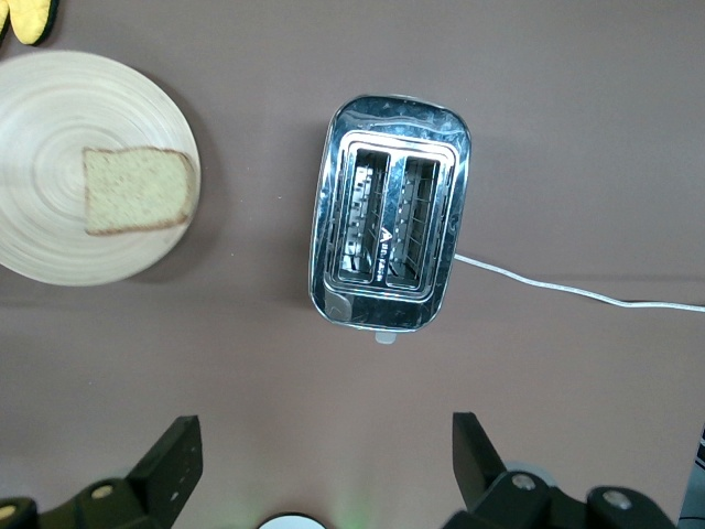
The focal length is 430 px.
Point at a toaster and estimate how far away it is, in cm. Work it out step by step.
Position in the image: (392, 181)
Opposite edges: (371, 329), (404, 97)
Size in pixels = √((404 − 371)² + (329 − 97)²) = 234 px
Actual size ≈ 24.8 cm
Distance = focal length × actual size / size in pixels = 430 × 24.8 / 234 = 45.6 cm
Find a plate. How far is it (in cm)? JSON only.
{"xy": [67, 101], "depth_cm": 56.0}
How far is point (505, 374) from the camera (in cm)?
68.2
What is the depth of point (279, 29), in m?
0.575
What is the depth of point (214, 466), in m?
0.697
